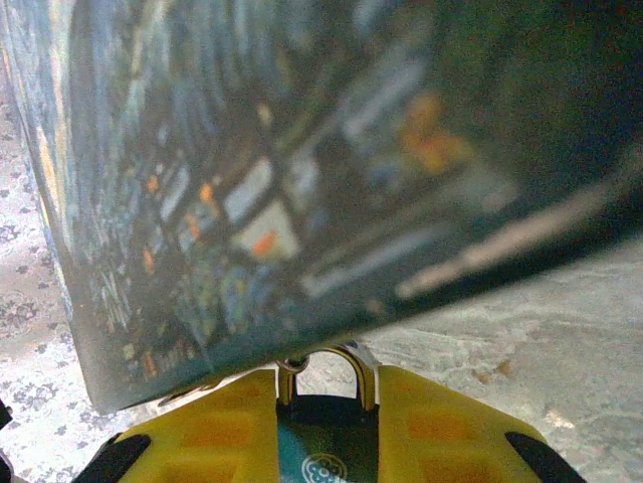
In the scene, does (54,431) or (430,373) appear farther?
(54,431)

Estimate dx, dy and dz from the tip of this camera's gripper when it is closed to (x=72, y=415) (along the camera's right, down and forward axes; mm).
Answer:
(-339, 199, 430)

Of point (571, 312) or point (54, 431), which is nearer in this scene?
point (571, 312)

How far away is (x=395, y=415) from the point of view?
0.233 ft

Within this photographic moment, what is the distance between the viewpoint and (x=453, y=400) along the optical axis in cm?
7.6

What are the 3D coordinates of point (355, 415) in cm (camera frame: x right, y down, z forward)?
(0.7, 3.9, 8.8)

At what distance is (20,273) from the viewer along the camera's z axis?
0.528 metres

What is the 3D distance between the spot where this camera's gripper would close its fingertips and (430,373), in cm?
3.6

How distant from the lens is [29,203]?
552 mm

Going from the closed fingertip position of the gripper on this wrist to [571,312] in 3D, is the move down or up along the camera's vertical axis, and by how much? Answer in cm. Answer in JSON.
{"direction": "up", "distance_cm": 2.1}

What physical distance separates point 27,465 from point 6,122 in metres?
0.464

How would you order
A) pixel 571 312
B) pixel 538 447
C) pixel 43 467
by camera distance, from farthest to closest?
pixel 43 467 > pixel 571 312 > pixel 538 447

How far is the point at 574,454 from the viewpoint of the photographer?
8.6 cm

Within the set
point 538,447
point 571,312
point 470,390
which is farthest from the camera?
point 470,390

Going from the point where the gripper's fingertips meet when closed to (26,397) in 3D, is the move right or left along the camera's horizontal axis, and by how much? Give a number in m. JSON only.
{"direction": "left", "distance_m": 0.384}

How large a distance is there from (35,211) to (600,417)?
670mm

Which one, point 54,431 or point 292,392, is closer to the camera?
point 292,392

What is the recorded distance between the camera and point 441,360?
0.109m

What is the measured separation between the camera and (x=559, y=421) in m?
0.087

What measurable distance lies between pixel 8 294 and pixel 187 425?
59.5 cm

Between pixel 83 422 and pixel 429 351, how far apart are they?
58.9 centimetres

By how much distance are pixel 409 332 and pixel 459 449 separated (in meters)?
0.057

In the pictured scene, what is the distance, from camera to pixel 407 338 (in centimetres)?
11.7

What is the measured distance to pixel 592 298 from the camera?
0.253 feet

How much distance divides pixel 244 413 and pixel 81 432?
0.595m

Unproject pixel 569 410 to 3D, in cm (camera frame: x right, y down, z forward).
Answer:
(5.4, 3.7, 8.5)

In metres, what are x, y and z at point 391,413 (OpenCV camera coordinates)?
(0.012, 0.032, 0.072)
